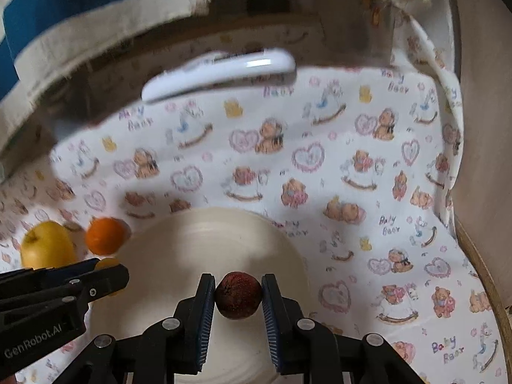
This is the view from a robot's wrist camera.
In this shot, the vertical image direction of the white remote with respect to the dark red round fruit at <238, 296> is up.
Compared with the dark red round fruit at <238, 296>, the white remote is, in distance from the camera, farther.
